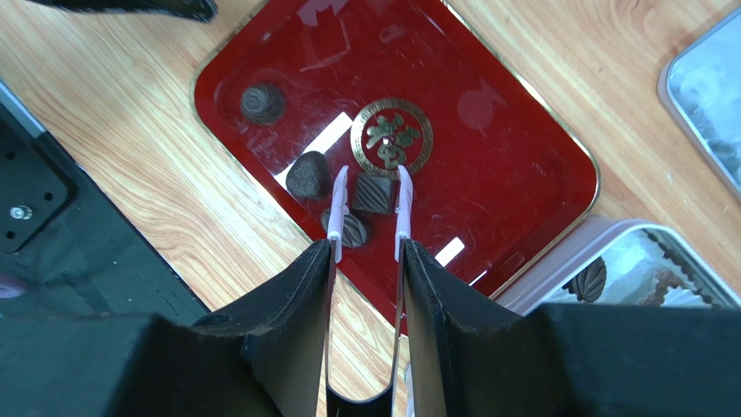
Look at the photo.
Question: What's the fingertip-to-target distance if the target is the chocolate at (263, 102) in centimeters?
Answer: 14.1 cm

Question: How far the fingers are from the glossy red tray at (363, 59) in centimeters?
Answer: 15.6 cm

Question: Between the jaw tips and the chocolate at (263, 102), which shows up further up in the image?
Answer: the chocolate at (263, 102)

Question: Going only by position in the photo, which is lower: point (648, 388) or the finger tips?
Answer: point (648, 388)

